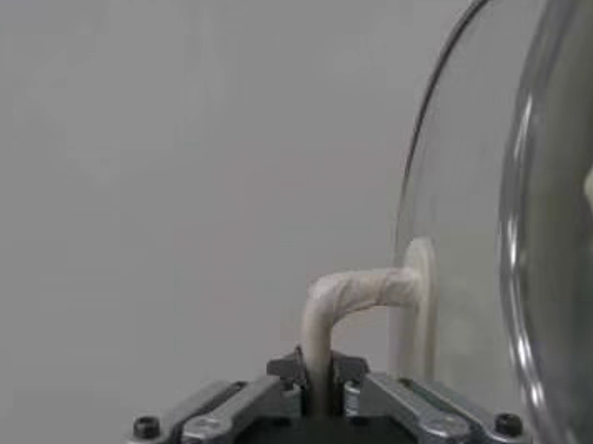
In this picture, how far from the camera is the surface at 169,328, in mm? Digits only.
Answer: 542
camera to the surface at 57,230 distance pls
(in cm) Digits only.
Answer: 53.4
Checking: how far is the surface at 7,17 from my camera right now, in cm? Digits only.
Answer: 53.6
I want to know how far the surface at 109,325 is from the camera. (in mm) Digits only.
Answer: 539
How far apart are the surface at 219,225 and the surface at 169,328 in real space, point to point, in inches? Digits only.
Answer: 4.5
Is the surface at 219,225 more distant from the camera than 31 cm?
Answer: yes
